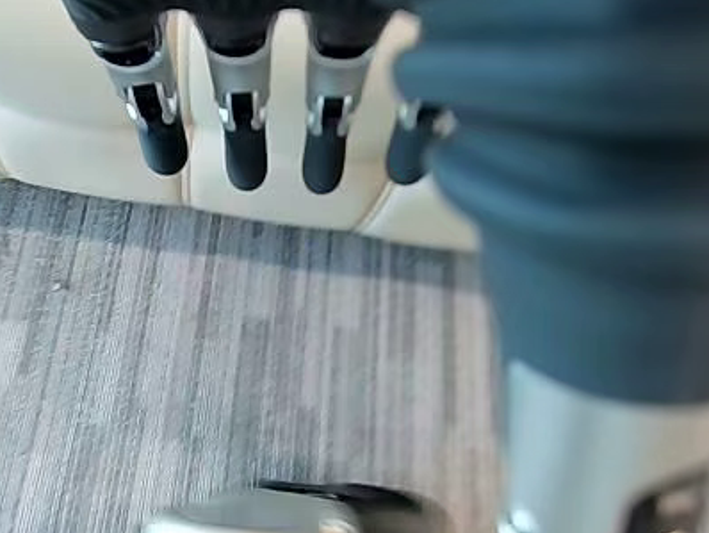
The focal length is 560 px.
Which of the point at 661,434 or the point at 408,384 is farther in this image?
the point at 408,384

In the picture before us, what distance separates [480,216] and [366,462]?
0.58 meters

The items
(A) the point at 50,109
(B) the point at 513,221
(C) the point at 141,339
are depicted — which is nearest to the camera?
(B) the point at 513,221

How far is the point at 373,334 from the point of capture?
64.4 centimetres

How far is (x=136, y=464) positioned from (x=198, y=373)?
0.11 m

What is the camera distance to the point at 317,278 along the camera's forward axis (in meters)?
0.65

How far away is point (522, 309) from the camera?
62 mm

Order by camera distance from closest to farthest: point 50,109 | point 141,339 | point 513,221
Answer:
point 513,221 < point 50,109 < point 141,339

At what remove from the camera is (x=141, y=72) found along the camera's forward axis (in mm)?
142

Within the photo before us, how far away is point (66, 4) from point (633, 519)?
12.2cm

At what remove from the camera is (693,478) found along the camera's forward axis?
0.07 meters

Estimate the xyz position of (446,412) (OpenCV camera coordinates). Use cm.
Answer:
(10.2, 16.5, 63.4)

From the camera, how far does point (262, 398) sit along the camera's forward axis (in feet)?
1.97

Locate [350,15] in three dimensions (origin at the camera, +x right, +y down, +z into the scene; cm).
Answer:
(-0.1, -4.4, 9.9)

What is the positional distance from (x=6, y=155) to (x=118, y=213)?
12.7 cm

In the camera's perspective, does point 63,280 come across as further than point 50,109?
Yes

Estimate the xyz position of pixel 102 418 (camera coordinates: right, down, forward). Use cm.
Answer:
(-26.1, 15.7, 56.7)

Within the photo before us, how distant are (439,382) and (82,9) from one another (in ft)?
1.93

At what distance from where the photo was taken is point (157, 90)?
150 mm

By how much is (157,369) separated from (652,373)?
593 mm

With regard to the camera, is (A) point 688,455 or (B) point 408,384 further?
(B) point 408,384

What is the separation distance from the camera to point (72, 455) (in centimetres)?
55.1

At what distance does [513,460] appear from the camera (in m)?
0.07
